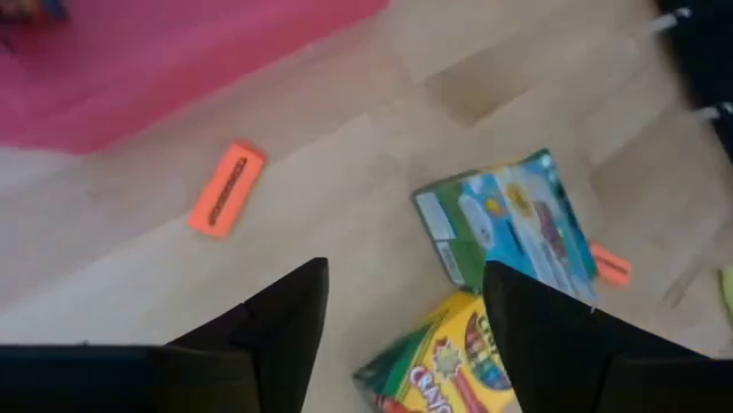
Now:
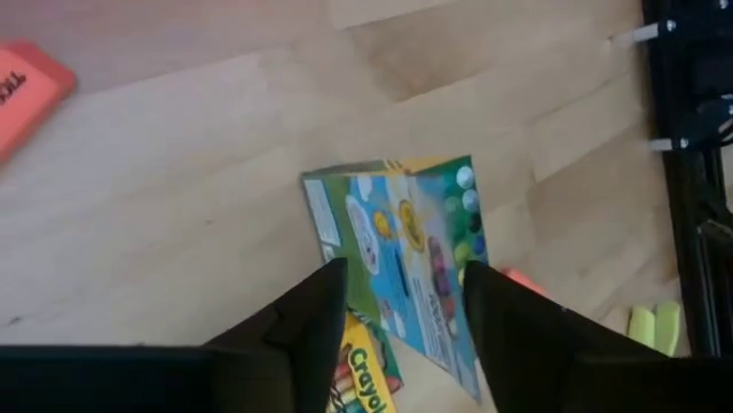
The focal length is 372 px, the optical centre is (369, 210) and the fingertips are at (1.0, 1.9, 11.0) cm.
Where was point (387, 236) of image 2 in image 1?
[499, 214]
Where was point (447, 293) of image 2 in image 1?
[556, 238]
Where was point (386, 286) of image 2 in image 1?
[502, 253]
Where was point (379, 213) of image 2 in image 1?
[491, 199]
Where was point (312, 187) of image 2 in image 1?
[423, 200]
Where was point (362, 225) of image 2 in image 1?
[476, 214]
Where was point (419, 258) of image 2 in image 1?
[528, 220]
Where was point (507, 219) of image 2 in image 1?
[578, 203]
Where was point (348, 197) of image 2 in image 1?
[461, 197]
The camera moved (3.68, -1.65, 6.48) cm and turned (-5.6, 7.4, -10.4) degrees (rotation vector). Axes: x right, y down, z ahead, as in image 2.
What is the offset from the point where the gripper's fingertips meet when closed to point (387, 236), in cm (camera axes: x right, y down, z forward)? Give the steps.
Match in image 1: (499, 214)
Lens distortion: small
Corrected for the turn = (499, 214) rotated by (5.6, -7.4, 10.4) degrees = (448, 197)
Disparity in x = 448 - 387 = 61 px
Pixels from centre = 448 - 369 = 79 px
Depth = (focal length × move right - pixels from centre × move ahead) / disparity = (372 × 3.68 - 79 × 6.48) / 61 = (1368.96 - 511.92) / 61 = 857.04 / 61 = 14.0 cm
Right of the camera = (x - centre x) × depth / focal length = (387 - 369) × 14.0 / 372 = 0.7 cm
Down from the camera = (y - centre y) × depth / focal length = (236 - 210) × 14.0 / 372 = 1.0 cm
Offset = (right, down, depth) - fingertips = (0.7, 1.0, 14.0) - (1.0, 1.9, 11.0) = (-0.3, -0.9, 3.0) cm
Between the fingers? no
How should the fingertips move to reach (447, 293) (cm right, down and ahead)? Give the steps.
Match in image 1: (556, 238)
Lens distortion: small
Corrected for the turn = (556, 238) rotated by (5.6, -7.4, 10.4) degrees = (494, 228)
Disparity in y = 228 - 293 = -65 px
Pixels from centre = 228 - 210 = 18 px
Depth = (focal length × move down - pixels from centre × move ahead) / disparity = (372 × (-1.65) - 18 × 6.48) / (-65) = (-613.8 - 116.64) / (-65) = -730.44 / (-65) = 11.2 cm
Right of the camera = (x - centre x) × depth / focal length = (447 - 369) × 11.2 / 372 = 2.3 cm
Down from the camera = (y - centre y) × depth / focal length = (293 - 210) × 11.2 / 372 = 2.5 cm
Offset = (right, down, depth) - fingertips = (2.3, 2.5, 11.2) - (1.0, 1.9, 11.0) = (1.3, 0.6, 0.2) cm
Between the fingers? yes
